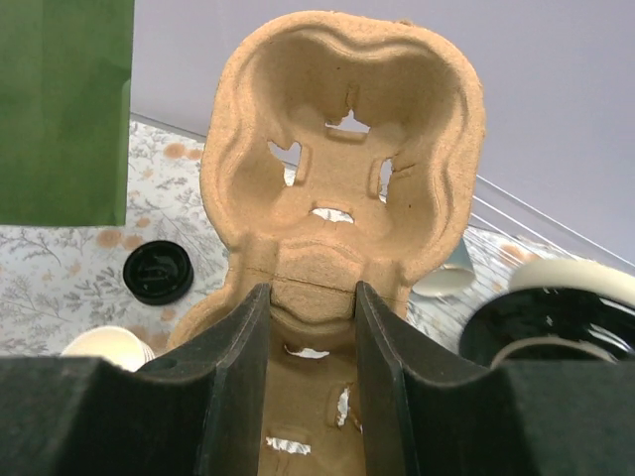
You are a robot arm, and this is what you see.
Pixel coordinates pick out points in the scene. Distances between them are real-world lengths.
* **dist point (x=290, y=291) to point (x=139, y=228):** 22.0 inches.
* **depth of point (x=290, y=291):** 5.6 inches.
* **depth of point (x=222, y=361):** 3.0 inches.
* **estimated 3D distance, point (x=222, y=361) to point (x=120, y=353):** 15.0 inches.
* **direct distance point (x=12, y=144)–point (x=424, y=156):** 8.4 inches.
